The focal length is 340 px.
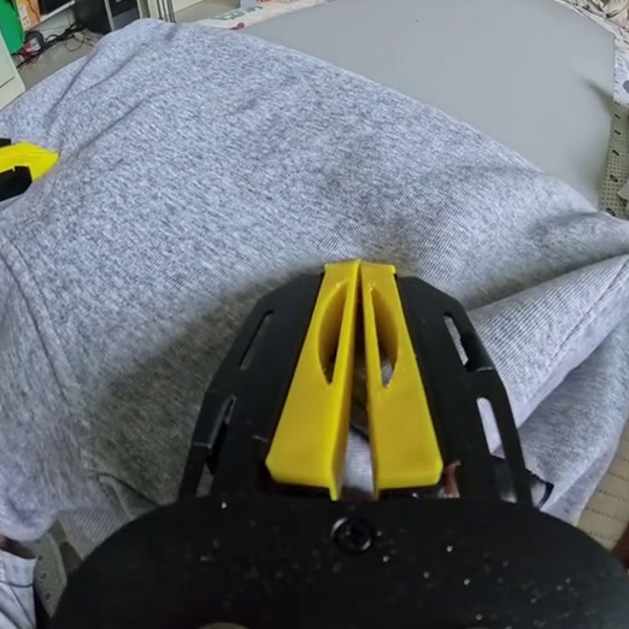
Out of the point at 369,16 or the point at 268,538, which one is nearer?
the point at 268,538

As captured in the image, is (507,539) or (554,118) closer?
(507,539)

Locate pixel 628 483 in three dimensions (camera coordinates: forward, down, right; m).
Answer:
(0.162, 0.134, 0.220)

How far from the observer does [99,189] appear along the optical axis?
207mm

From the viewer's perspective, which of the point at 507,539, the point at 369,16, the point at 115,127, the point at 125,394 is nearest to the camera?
the point at 507,539

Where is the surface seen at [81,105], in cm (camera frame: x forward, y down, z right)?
(25.5, -19.5, -24.1)

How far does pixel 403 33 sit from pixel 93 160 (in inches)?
16.32

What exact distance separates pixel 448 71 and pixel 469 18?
0.293 metres

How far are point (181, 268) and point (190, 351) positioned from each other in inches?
1.90

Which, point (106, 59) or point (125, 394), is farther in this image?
point (106, 59)

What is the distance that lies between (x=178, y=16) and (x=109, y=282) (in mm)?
2338

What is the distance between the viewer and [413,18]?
0.381 m

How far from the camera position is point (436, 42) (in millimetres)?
344

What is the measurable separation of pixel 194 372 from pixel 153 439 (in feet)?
0.124

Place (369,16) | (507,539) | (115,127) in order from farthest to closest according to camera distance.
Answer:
(369,16), (115,127), (507,539)

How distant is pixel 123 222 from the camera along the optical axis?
0.196 meters

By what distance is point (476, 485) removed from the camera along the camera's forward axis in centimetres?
5.7

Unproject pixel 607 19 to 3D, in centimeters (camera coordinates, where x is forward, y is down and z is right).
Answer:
(72.7, -125.9, 124.6)

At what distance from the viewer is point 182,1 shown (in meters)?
1.515

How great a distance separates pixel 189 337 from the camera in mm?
168

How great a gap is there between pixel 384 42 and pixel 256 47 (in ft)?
0.548

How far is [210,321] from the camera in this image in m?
0.172

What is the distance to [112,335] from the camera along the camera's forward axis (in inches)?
6.54
